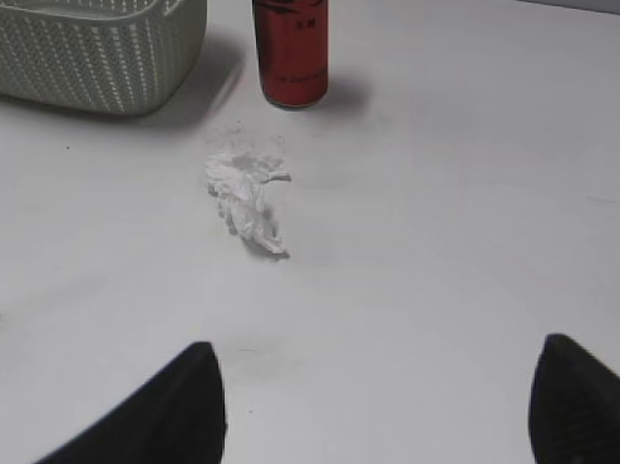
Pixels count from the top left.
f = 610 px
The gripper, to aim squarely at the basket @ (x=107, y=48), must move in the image up.
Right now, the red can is 36.6 cm from the gripper tips.
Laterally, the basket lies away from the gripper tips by 17.1 cm left.
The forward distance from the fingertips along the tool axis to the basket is 32.6 cm.
